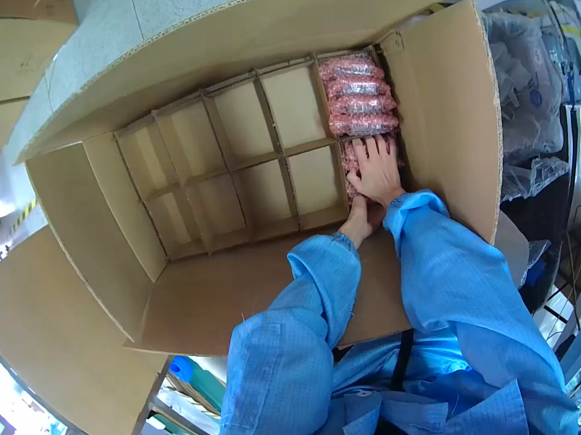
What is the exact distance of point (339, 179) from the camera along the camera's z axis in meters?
0.584

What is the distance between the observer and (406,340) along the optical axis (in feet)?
1.204

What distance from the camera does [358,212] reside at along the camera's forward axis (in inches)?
18.04

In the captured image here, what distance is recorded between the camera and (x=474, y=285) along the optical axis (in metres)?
0.210

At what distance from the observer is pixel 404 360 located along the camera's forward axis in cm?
35.7

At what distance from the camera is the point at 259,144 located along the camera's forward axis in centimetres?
56.2

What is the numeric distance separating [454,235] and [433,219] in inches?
1.94

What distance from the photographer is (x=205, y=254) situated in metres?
0.576

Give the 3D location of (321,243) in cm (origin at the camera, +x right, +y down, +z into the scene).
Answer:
(4.8, 3.9, 38.8)

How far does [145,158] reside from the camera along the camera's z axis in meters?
0.546

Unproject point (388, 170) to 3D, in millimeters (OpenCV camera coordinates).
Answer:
(188, -91, 457)

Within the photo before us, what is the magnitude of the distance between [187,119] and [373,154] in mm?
420

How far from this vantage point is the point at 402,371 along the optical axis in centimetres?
34.7

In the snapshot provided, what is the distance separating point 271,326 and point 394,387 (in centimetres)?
26.8

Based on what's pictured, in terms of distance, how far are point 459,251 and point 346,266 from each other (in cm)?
17.0

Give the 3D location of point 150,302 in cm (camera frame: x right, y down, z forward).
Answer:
(-29.8, 18.3, 46.2)
